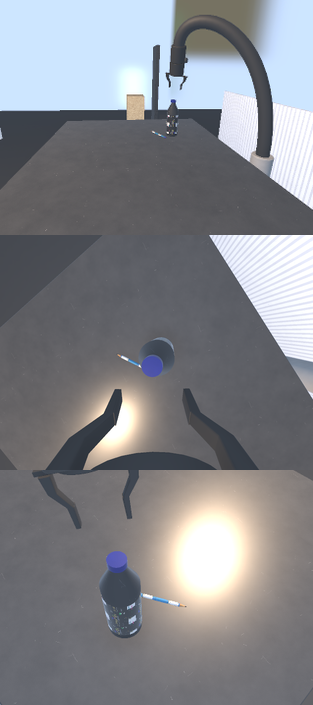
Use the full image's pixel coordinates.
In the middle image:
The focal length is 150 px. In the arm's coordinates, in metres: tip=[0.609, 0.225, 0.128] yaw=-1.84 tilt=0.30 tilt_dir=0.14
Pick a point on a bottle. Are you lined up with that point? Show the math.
Bottle: at (154, 361)
Spot straight below the gripper: (158, 374)
Gap right in the image ≈ -0.004 m
Gap up in the image ≈ 0.019 m
Image right, in the arm's axes = (cos(yaw), sin(yaw)) = (cos(-1.84), sin(-1.84)) = (-0.266, -0.964)
Image up, in the arm's axes = (-sin(yaw), cos(yaw)) = (0.964, -0.266)
Move = gap right × image right + gap up × image up = -0.004 × (-0.266, -0.964) + 0.019 × (0.964, -0.266) = (0.019, -0.001) m
New position = tip + move = (0.609, 0.225) + (0.019, -0.001) = (0.628, 0.224) m
Distance to move = √(0.019² + (-0.001)²) = 0.019 m
Lined up (within 0.02 m)? 0.019 < 0.02, so yes
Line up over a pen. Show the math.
Pen: at (129, 360)
Spot straight below the gripper: (158, 374)
Gap right in the image ≈ -0.099 m
Gap up in the image ≈ -0.021 m, after correcting for the viewing angle (in raw pixels, the point is above the landing spot)
Image right, in the arm's axes = (cos(yaw), sin(yaw)) = (cos(-1.84), sin(-1.84)) = (-0.266, -0.964)
Image up, in the arm's axes = (-sin(yaw), cos(yaw)) = (0.964, -0.266)
Move = gap right × image right + gap up × image up = -0.099 × (-0.266, -0.964) + (-0.021) × (0.964, -0.266) = (0.006, 0.101) m
New position = tip + move = (0.609, 0.225) + (0.006, 0.101) = (0.615, 0.326) m
Distance to move = √(0.006² + 0.101²) = 0.101 m
Lined up to begin with (within 0.02 m)? 0.101 ≥ 0.02, so no
